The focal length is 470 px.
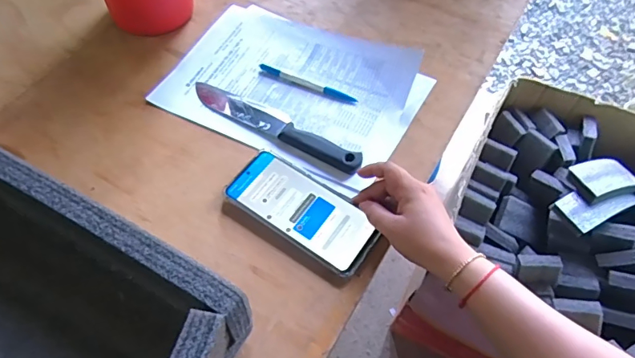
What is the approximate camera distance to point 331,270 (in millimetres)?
471

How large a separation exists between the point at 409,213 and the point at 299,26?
0.346 m

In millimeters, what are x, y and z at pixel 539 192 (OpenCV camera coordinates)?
(473, 28, 993)

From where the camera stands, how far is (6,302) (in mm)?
430

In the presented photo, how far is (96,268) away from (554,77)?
185.0 cm

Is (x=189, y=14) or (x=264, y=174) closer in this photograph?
(x=264, y=174)

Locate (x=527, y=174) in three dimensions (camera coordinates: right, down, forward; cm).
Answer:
(45.6, -1.0, 101.5)

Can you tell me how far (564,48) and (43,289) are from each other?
2018mm

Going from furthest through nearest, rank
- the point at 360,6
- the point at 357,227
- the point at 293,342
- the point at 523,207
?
the point at 523,207, the point at 360,6, the point at 357,227, the point at 293,342

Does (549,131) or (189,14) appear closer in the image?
(189,14)

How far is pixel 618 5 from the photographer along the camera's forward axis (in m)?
2.045

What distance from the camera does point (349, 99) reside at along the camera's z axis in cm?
59.5

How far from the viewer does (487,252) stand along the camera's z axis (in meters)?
0.931

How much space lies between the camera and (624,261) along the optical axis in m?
0.858

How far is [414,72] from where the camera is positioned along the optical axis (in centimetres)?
59.5

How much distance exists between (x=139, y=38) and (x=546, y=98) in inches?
32.96

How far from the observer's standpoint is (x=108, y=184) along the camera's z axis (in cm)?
52.4

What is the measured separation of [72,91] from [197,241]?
10.76 inches

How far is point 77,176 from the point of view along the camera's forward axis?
0.527 metres

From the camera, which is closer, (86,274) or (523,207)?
(86,274)

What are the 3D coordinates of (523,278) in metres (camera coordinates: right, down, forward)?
(0.387, 0.188, 0.879)

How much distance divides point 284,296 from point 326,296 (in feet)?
0.139

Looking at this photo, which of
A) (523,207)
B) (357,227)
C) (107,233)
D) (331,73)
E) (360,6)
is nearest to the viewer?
(107,233)
